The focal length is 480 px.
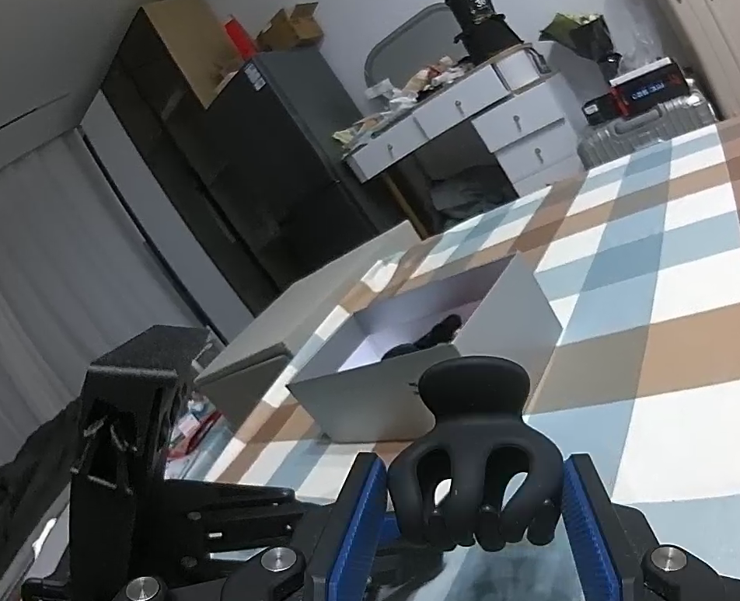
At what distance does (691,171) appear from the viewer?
0.38m

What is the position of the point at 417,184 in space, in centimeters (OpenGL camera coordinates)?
(23.0, 59.5, -240.3)

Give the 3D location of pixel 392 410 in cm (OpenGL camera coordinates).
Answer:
(1.3, -6.9, -29.6)

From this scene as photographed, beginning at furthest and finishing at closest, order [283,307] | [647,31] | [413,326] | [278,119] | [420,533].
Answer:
[278,119], [647,31], [283,307], [413,326], [420,533]

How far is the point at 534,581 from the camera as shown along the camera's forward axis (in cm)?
15.4

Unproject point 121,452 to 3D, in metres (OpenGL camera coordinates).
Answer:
(-0.077, -0.042, -0.125)

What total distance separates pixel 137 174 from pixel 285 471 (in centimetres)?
317.2

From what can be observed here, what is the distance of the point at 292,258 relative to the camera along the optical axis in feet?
8.91

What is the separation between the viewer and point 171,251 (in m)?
3.21

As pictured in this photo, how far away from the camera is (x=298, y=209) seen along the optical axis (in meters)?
2.39

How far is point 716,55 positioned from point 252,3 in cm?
240.9

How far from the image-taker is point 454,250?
655mm

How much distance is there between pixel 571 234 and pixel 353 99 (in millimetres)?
2265

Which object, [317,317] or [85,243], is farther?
[85,243]

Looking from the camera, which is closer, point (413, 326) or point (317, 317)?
point (413, 326)

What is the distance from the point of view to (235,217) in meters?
2.75

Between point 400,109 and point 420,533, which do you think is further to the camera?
point 400,109

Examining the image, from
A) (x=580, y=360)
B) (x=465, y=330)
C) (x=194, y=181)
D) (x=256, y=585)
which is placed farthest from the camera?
(x=194, y=181)

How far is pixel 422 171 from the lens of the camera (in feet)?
7.89

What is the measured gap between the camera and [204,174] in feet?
8.81

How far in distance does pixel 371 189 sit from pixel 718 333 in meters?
2.15

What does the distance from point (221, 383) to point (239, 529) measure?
0.70m

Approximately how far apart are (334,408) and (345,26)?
7.942 ft
